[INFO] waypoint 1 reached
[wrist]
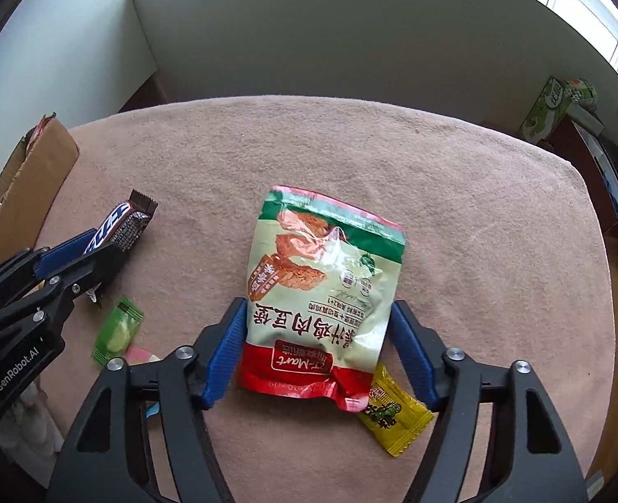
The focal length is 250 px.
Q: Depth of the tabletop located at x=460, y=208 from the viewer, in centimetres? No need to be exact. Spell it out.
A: Fourteen centimetres.
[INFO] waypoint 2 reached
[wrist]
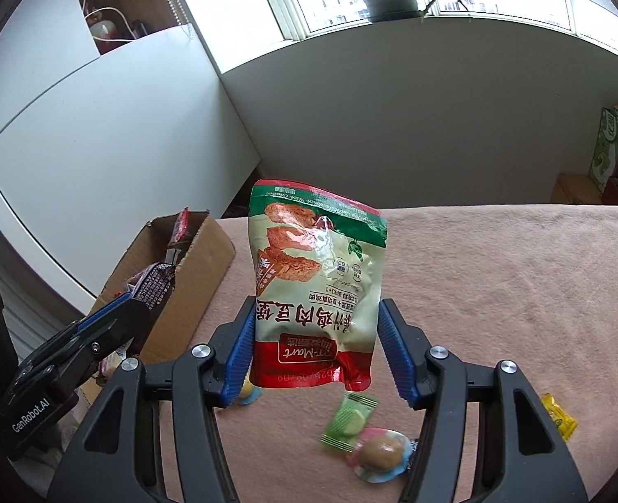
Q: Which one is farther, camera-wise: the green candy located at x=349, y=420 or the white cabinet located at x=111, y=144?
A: The white cabinet.
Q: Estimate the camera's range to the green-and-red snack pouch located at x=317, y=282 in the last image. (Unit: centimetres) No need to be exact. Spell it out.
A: Ten centimetres.
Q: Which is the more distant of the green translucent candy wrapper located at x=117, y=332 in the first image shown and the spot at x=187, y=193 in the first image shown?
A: The spot at x=187, y=193 in the first image shown.
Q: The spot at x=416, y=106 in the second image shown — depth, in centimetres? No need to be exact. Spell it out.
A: Forty-nine centimetres.
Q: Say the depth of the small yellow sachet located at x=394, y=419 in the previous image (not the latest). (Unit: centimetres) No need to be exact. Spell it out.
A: Nine centimetres.
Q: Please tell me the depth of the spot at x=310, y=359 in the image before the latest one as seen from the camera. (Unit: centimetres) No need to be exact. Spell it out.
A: Nine centimetres.
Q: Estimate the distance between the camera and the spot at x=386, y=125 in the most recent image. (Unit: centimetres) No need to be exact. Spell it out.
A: Fifty-six centimetres.
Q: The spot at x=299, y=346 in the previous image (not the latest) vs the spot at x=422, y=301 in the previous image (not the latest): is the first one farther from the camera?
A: No.
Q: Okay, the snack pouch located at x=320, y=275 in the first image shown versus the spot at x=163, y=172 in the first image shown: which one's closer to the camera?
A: The snack pouch located at x=320, y=275 in the first image shown.
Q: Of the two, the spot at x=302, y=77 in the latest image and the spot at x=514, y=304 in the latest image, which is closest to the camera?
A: The spot at x=514, y=304 in the latest image.
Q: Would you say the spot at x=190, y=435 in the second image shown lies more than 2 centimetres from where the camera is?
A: Yes.
